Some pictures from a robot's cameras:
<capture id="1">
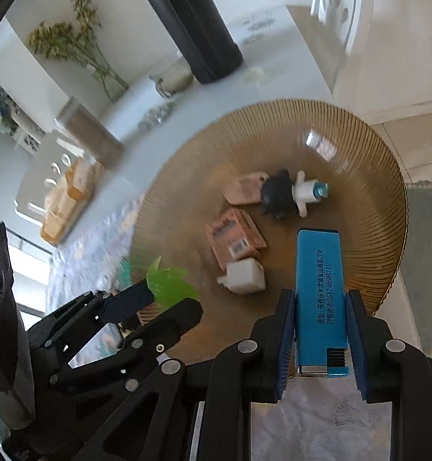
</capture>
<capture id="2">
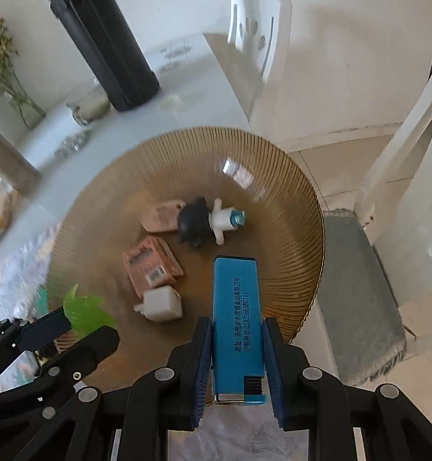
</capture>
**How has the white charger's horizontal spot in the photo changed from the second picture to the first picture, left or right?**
Right.

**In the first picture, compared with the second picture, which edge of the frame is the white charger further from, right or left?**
Left.

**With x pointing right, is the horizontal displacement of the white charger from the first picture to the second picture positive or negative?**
Negative.

